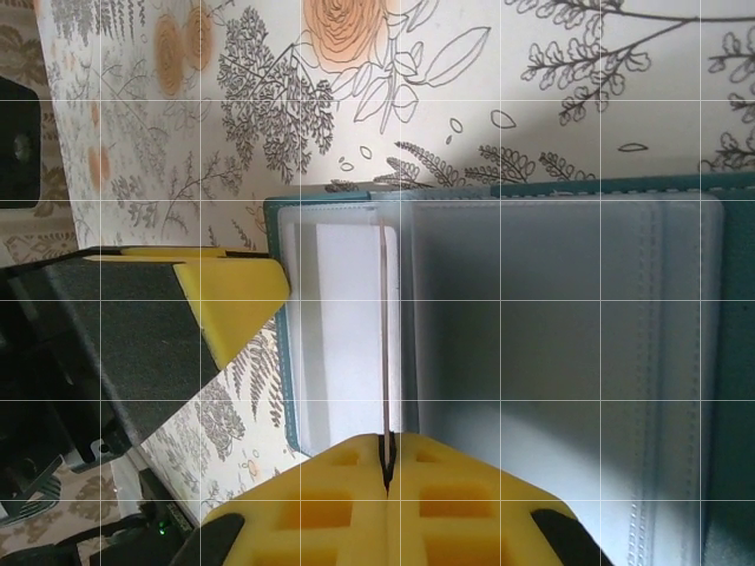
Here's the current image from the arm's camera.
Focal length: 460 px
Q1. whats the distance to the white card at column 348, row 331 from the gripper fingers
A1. approximately 0.063 metres

